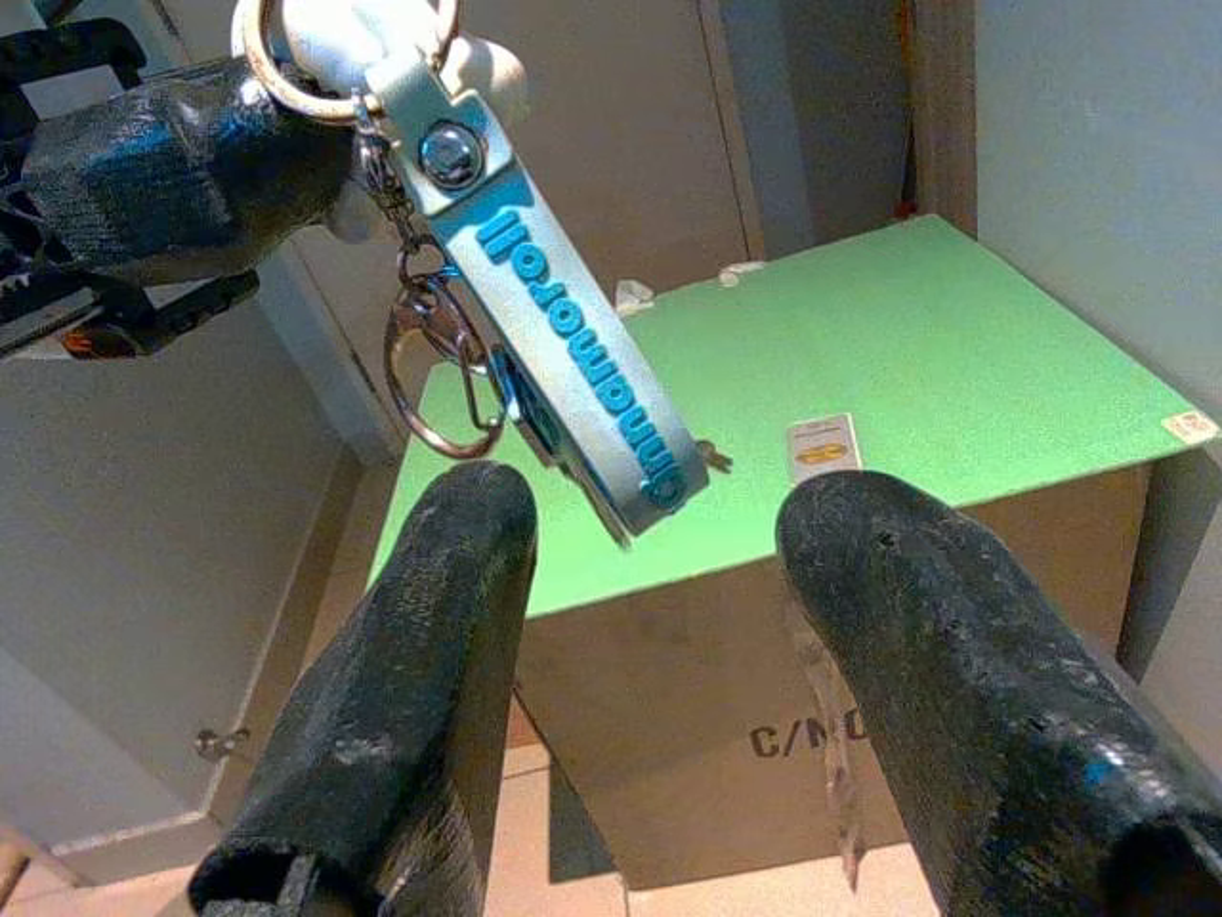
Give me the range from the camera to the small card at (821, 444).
approximately 0.582 meters

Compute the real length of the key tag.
approximately 0.081 meters

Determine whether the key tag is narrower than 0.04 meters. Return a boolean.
true

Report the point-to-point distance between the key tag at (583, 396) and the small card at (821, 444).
approximately 0.494 meters

